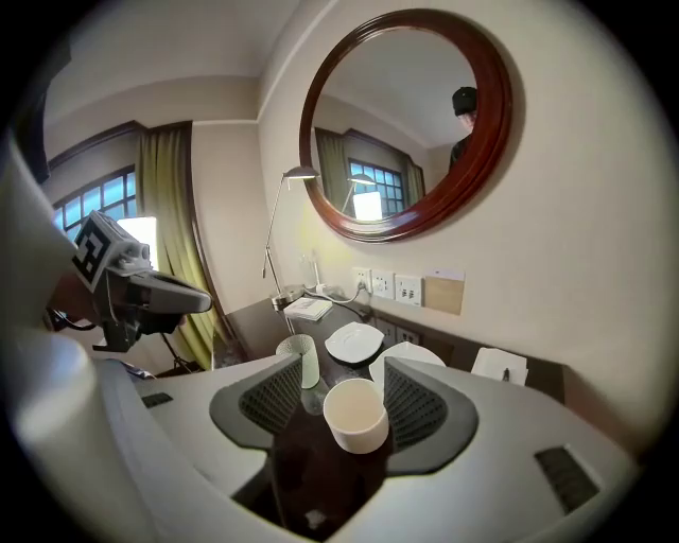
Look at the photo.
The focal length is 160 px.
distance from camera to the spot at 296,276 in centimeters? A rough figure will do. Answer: About 114 cm from the camera.
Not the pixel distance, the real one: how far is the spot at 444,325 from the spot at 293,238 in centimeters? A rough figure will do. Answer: About 94 cm.
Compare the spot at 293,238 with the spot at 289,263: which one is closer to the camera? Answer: The spot at 293,238 is nearer the lens.
